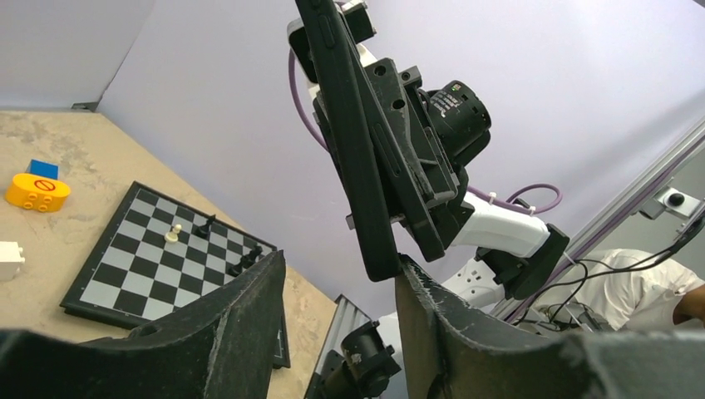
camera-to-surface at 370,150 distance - 119 mm
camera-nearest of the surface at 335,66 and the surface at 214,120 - the surface at 335,66
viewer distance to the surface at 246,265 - 678 mm
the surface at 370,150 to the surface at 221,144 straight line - 777 mm
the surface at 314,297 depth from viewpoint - 800 mm
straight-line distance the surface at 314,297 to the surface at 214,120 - 460 mm
